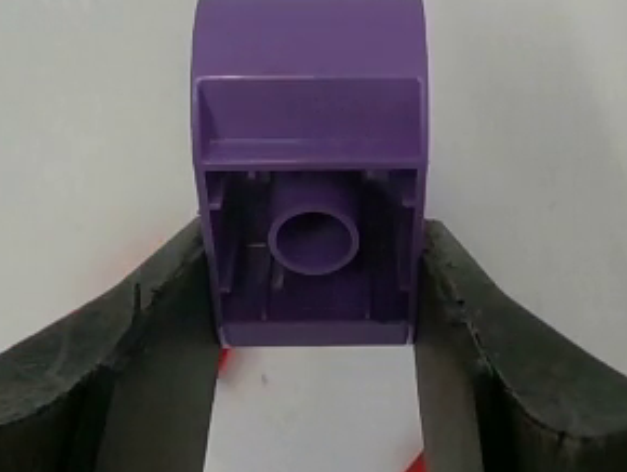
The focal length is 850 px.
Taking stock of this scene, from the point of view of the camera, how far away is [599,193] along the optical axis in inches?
10.08

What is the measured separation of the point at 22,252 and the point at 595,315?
180mm

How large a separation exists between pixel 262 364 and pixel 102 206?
0.234 ft

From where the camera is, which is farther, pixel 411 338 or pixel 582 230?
pixel 582 230

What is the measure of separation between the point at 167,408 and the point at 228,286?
0.105ft

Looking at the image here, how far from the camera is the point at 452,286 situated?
109mm

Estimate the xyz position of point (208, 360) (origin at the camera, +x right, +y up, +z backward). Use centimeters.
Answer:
(-1.6, -1.9, -13.4)

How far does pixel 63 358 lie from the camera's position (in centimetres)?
9.0

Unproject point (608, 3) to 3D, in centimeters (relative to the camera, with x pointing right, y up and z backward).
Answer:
(8.5, 6.7, -23.5)

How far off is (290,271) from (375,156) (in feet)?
0.109

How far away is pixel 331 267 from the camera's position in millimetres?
128

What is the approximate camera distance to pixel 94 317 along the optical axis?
0.102 meters

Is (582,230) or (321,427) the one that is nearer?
(582,230)

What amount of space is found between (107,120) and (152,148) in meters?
0.016

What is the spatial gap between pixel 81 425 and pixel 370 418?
8.60 inches

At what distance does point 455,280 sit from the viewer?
11.2 centimetres

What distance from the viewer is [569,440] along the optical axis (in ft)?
0.138

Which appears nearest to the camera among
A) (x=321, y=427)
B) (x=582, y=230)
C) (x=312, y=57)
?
(x=312, y=57)

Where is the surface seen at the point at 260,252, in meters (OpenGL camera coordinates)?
(-0.008, -0.002, -0.137)

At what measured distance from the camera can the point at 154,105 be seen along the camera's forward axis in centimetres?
24.8

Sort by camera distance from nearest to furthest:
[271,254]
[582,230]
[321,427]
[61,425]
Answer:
[61,425]
[271,254]
[582,230]
[321,427]

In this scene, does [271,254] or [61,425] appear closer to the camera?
[61,425]

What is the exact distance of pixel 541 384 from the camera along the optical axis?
0.261 ft
